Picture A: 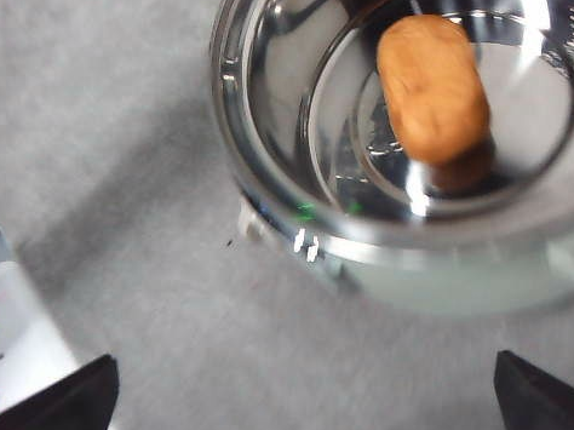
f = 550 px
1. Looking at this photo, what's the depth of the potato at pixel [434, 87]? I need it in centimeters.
Approximately 28.0 centimeters.
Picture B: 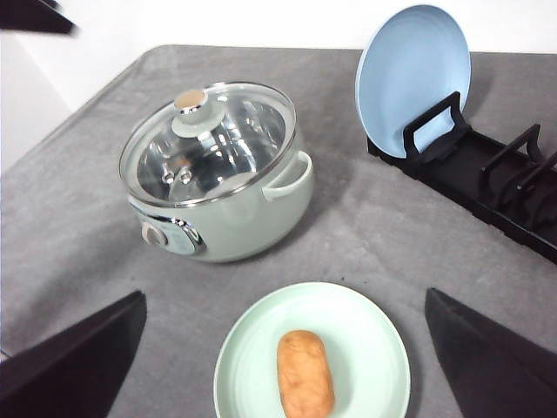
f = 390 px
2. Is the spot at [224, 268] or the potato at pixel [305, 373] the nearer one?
The potato at pixel [305, 373].
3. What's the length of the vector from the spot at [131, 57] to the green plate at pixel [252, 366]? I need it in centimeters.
Approximately 106.0 centimeters.
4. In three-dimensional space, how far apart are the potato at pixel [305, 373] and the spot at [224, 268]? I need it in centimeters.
Approximately 21.0 centimeters.
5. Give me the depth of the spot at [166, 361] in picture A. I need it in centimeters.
Approximately 40.4 centimeters.
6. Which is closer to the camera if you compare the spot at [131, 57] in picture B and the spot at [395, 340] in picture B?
The spot at [395, 340] in picture B.
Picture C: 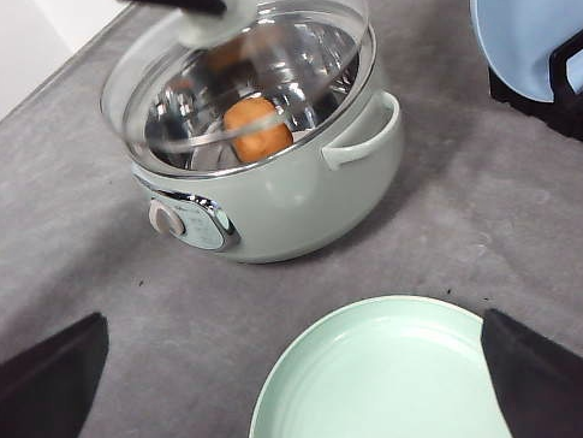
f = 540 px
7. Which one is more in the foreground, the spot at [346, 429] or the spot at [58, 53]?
The spot at [346, 429].
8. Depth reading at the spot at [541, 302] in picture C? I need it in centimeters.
Approximately 40.5 centimeters.
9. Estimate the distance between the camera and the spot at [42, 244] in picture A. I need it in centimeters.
Approximately 49.6 centimeters.
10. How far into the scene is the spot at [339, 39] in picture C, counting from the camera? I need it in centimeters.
Approximately 49.8 centimeters.
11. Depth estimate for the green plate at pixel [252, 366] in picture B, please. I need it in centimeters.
Approximately 43.6 centimeters.
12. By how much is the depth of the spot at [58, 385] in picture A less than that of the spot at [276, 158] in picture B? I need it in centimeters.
35.2 centimeters.
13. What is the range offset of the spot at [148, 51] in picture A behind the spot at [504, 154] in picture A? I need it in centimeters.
Approximately 20.0 centimeters.
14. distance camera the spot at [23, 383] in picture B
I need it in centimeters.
Approximately 7.3 centimeters.
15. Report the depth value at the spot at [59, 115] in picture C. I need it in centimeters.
Approximately 82.2 centimeters.
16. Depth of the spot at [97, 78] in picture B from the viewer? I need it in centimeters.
Approximately 133.5 centimeters.
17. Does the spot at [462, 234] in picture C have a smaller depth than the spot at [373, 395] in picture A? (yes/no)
No.
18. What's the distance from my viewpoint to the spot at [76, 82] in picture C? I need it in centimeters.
Approximately 87.1 centimeters.
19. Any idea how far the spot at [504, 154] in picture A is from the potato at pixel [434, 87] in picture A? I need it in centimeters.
Approximately 7.6 centimeters.
